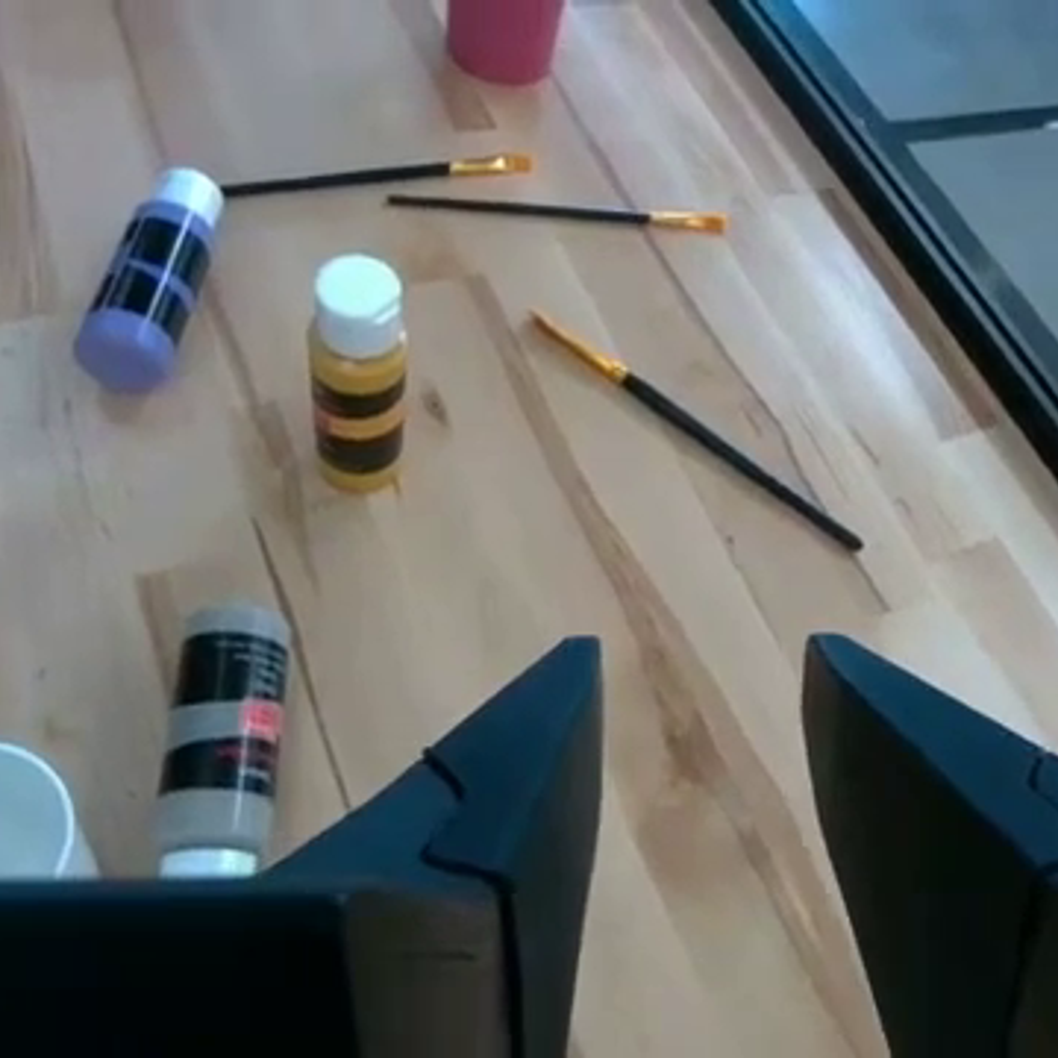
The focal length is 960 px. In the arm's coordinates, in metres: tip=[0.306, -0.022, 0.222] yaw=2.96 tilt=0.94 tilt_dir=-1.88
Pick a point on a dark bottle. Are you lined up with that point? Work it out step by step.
Dark bottle: pixel (230, 739)
Going straight down, the gripper lands at: (538, 967)
Error right in the image ≈ -0.100 m
Error up in the image ≈ 0.055 m
Image right, in the arm's axes = (cos(yaw), sin(yaw)) = (cos(2.96), sin(2.96)) = (-0.984, 0.181)
Image up, in the arm's axes = (-sin(yaw), cos(yaw)) = (-0.181, -0.984)
Move = error right × image right + error up × image up = -0.100 × (-0.984, 0.181) + 0.055 × (-0.181, -0.984) = (0.088, -0.072) m
New position = tip + move = (0.306, -0.022) + (0.088, -0.072) = (0.394, -0.094) m
Distance to move = √(0.088² + (-0.072)²) = 0.114 m
Lined up (within 0.02 m)? 0.114 ≥ 0.02, so no
